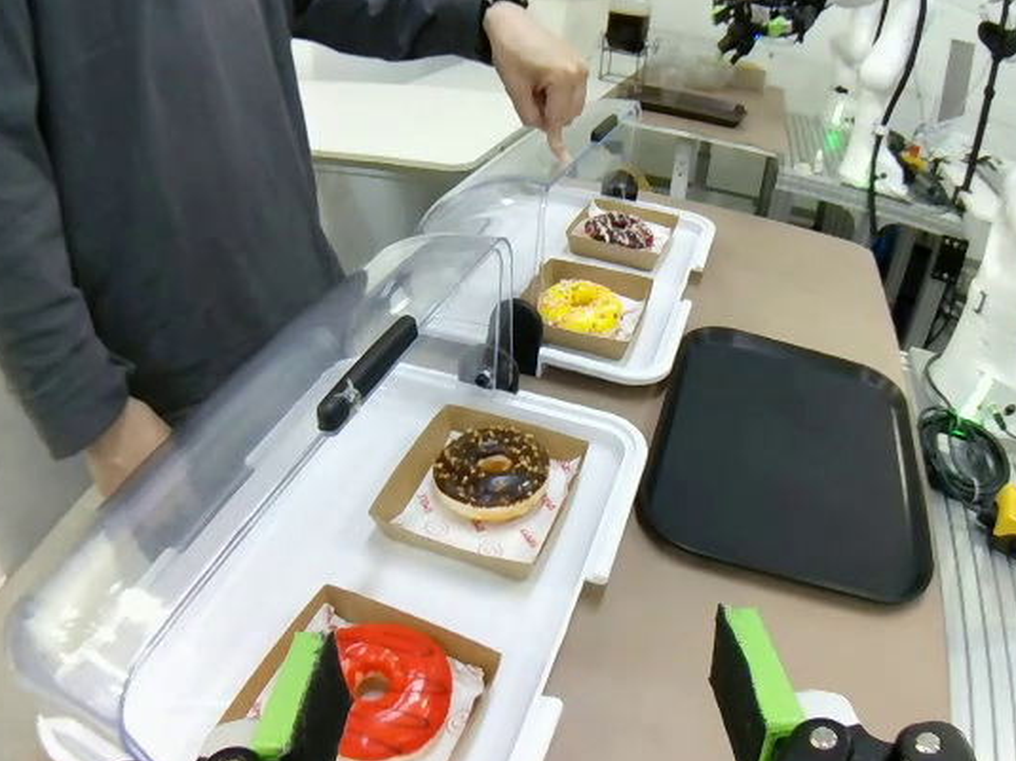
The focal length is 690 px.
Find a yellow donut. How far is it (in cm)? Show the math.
Location: (585, 306)
Endpoints: (540, 302), (623, 310)
Span in pixels = sqrt((623 - 540)^2 + (310 - 302)^2) = 83 px
Physical span ≈ 9.1 cm
Depth = focal length * physical span / span in pixels = 690 * 9.1 / 83 = 75.7 cm
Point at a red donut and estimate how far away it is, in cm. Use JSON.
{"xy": [390, 727], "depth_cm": 37.2}
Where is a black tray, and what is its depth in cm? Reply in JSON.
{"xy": [783, 475], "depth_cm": 58.8}
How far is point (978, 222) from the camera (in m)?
1.55
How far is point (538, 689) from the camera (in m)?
0.41
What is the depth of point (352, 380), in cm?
33.2
